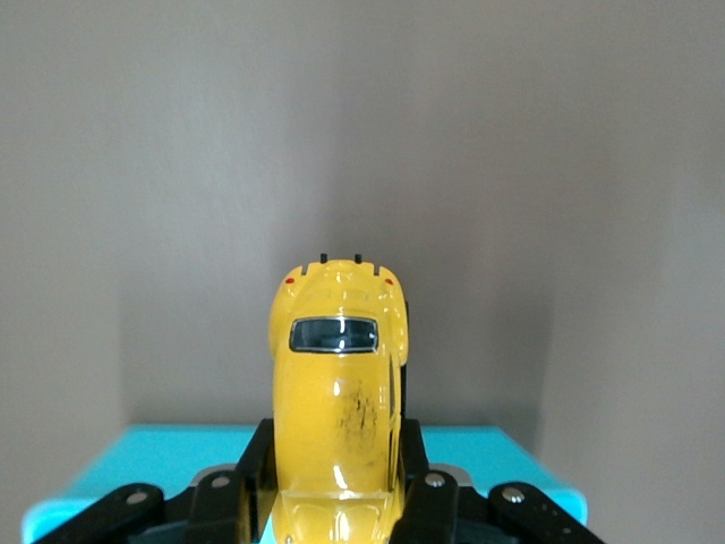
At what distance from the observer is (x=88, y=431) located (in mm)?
302

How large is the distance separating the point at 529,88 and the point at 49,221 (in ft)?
1.069

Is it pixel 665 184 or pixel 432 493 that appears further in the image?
pixel 665 184

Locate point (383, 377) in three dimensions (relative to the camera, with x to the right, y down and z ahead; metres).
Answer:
(0.005, 0.032, 0.138)

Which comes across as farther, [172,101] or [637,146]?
[637,146]

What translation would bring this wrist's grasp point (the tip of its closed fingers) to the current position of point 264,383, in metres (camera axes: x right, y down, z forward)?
(-0.062, 0.014, 0.147)

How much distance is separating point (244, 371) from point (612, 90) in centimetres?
32.4

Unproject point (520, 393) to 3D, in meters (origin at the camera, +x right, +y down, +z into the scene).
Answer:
(0.118, 0.089, 0.333)

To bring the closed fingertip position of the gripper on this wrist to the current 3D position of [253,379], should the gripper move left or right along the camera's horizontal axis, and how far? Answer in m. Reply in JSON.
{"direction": "left", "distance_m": 0.069}

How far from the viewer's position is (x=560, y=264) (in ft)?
1.029

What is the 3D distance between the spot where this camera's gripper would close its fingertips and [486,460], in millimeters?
162

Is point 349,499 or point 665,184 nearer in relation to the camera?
point 349,499

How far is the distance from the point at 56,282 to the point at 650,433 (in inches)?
17.67

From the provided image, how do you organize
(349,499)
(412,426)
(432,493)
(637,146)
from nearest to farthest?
(432,493) < (349,499) < (412,426) < (637,146)

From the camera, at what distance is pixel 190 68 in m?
0.269

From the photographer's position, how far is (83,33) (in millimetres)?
259

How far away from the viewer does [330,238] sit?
0.982ft

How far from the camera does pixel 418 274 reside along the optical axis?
31.1 centimetres

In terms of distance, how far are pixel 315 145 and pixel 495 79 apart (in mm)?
129

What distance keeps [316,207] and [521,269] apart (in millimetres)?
153

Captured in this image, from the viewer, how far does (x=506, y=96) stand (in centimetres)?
29.7

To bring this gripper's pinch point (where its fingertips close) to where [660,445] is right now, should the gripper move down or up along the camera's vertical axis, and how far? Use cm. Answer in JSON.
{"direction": "down", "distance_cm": 7.3}

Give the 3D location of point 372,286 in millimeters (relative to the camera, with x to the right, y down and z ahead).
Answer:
(2, 3, 152)

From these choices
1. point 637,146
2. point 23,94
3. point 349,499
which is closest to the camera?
point 349,499

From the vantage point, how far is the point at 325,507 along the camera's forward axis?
0.435 feet

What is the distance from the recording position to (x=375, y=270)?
0.310 metres

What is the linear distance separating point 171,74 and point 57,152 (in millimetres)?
85
